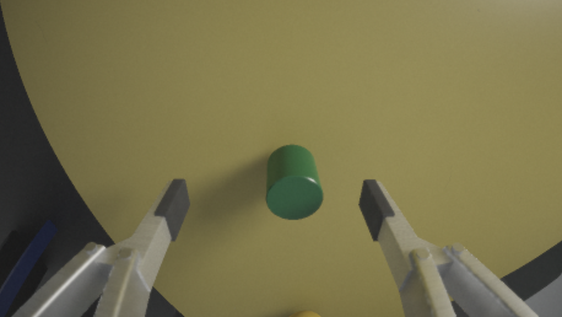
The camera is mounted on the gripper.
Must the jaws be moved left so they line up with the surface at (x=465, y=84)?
no
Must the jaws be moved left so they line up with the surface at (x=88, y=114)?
yes
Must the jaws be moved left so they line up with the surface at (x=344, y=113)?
no
